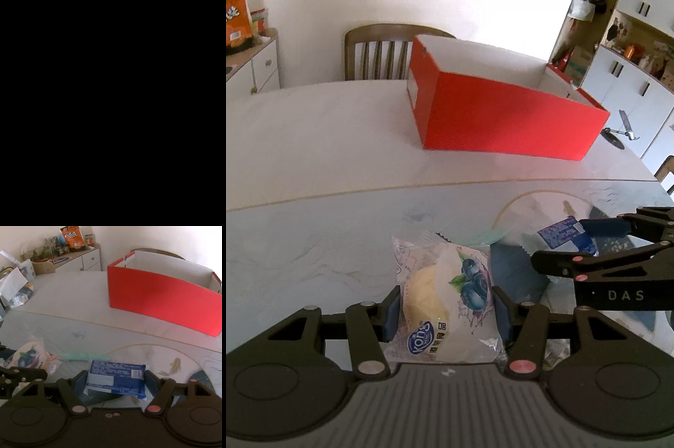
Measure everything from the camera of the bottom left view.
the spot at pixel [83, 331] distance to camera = 26 cm
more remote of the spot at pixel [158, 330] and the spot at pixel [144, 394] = The spot at pixel [158, 330]
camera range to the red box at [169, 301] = 23 cm
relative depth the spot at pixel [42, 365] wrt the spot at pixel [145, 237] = -61 cm
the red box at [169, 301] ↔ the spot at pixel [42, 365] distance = 25 cm
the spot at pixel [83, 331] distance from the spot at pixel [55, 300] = 18 cm
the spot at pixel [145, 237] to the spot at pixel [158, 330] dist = 95 cm
